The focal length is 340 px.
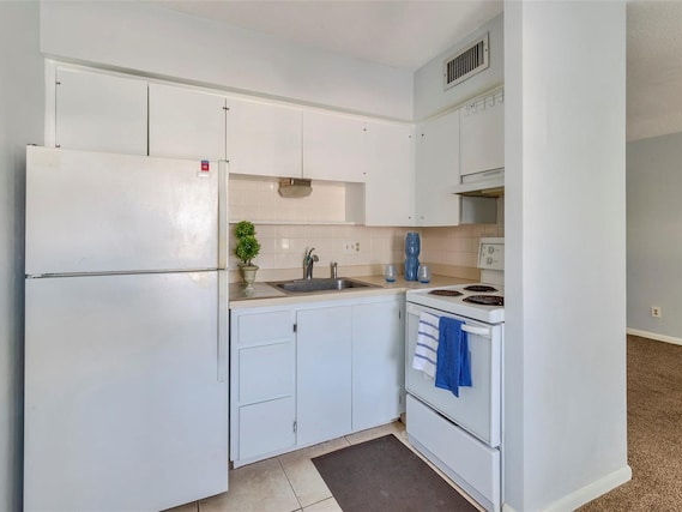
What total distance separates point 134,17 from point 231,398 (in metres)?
2.05

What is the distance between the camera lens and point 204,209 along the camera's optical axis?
1.57 m

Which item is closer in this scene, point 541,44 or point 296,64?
point 541,44

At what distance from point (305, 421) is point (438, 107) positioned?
2.22 metres

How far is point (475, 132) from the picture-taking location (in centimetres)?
211

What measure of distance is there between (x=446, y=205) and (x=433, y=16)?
1127 millimetres

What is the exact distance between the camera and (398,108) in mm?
2519

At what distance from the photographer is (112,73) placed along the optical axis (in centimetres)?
183

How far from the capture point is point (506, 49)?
1477mm

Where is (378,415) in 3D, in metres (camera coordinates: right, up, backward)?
(0.24, -1.02, -2.17)

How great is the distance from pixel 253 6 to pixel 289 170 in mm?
888

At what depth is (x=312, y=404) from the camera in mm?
1981

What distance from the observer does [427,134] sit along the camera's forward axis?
8.37 feet

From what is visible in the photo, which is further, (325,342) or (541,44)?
(325,342)

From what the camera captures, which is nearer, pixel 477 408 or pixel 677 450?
pixel 477 408

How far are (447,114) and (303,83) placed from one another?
101 centimetres

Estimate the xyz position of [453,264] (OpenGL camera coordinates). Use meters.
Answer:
(0.93, -0.07, -2.75)

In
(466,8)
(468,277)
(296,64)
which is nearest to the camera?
(466,8)

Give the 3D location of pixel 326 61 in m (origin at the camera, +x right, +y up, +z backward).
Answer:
(-0.09, 1.29, -2.25)

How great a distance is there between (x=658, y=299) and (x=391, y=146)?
12.3 ft

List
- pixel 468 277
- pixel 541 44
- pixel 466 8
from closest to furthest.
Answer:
pixel 541 44
pixel 466 8
pixel 468 277

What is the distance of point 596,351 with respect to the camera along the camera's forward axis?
5.32 ft

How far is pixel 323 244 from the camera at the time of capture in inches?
107
